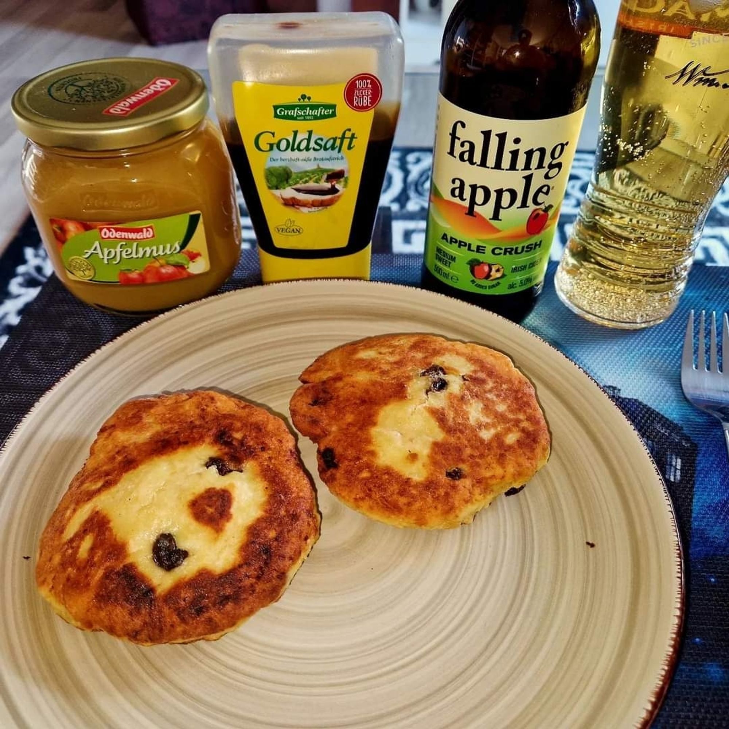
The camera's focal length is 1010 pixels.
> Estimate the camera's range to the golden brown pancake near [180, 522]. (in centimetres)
37.2cm
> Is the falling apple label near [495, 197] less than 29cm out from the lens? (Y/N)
N
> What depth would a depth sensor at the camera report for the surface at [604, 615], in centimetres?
37.0cm
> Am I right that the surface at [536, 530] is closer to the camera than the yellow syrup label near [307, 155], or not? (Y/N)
Y
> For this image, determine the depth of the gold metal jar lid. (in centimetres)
43.4cm
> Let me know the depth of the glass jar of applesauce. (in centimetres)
43.5cm
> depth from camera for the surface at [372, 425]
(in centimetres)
40.4cm
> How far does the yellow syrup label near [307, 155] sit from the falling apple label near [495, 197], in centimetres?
8.7cm
